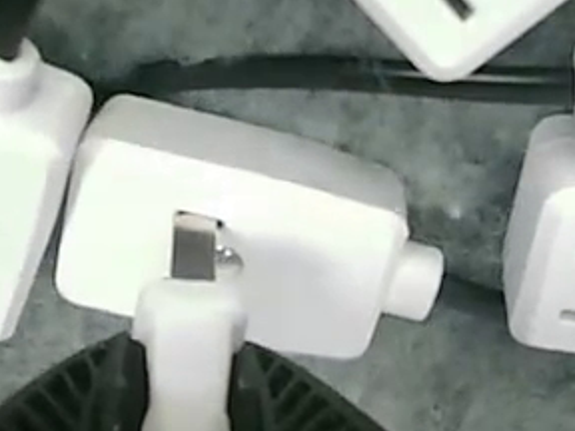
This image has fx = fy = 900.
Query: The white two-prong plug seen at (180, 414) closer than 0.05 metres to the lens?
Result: no
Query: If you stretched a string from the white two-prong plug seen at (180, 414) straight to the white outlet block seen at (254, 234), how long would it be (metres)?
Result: They're about 0.034 metres apart.
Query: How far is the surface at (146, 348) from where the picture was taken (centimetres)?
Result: Maybe 12.0 centimetres.
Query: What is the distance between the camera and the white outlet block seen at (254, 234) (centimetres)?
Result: 14.1 centimetres.
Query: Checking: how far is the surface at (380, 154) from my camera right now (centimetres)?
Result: Maybe 14.2 centimetres.
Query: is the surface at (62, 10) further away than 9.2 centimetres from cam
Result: yes
